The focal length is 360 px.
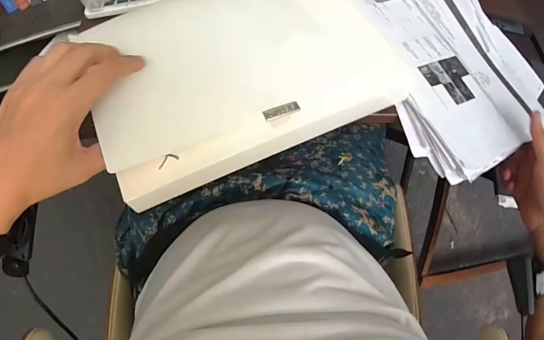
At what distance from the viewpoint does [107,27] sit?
14.34 inches

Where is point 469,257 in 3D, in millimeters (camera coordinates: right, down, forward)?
(725, 285, 1115)

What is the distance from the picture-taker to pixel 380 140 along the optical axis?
2.099 ft

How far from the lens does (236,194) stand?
0.48 meters

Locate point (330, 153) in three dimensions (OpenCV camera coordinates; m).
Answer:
(0.099, -0.028, 0.594)

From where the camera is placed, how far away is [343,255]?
13.52 inches

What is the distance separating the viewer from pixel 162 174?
0.986ft

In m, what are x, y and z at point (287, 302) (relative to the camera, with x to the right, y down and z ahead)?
(0.015, 0.109, 0.284)

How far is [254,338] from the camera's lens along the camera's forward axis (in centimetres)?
24.8

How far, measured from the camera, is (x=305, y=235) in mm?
348

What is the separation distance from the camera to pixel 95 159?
0.26 m

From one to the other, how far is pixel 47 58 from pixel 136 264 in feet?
1.10

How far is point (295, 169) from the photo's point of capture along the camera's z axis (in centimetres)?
55.9
